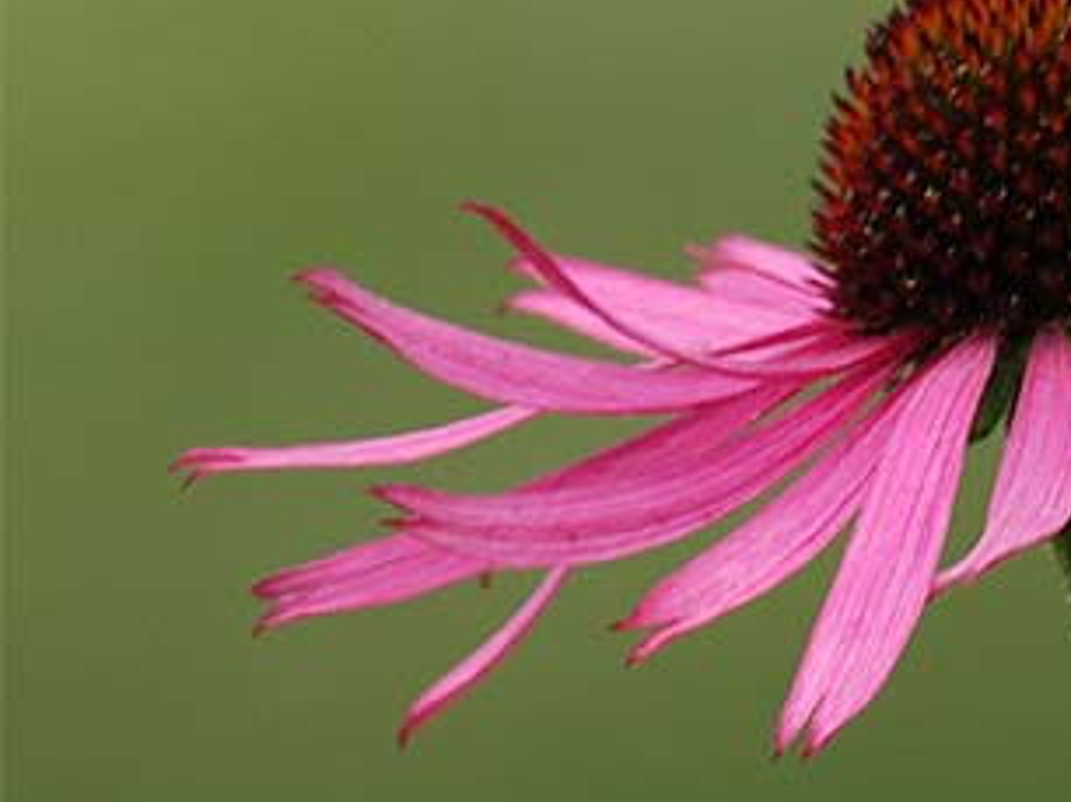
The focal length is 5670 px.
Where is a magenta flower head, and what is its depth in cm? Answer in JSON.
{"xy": [1020, 316], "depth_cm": 30.2}
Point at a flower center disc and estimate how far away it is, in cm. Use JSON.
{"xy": [1006, 155], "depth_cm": 31.1}
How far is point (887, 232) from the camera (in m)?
0.311
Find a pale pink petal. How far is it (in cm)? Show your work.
Pixel: (516, 362)
Opposite edges: (306, 285), (740, 393)
Size in pixels = √((740 − 306)² + (393 − 285)²) = 447 px
True size ≈ 2.3 cm
Distance from the camera = focal length × true size ÷ size in pixels = 5670 × 2.3 ÷ 447 = 29.2 cm
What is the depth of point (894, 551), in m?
0.280
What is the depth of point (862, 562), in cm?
28.1
